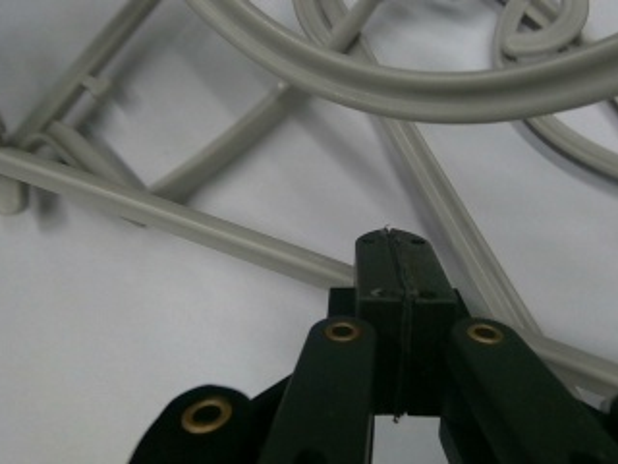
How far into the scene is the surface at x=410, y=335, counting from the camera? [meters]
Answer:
0.07m.
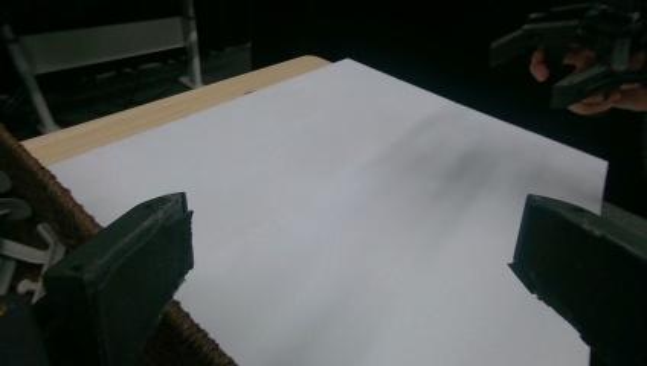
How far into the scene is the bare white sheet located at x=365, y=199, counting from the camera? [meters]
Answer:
0.38m.
